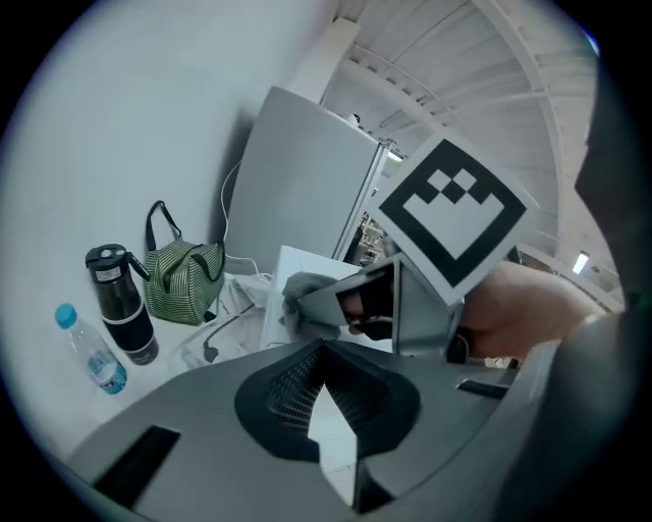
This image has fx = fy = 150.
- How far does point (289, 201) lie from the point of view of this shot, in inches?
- Roughly 23.7 inches from the viewpoint.
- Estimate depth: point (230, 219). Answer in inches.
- Its depth is about 21.9 inches.
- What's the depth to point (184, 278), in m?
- I'd say 0.264 meters.
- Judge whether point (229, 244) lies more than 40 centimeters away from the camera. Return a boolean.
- True
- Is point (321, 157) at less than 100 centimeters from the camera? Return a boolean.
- True
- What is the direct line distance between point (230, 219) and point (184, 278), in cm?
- Just about 36.2 centimeters.
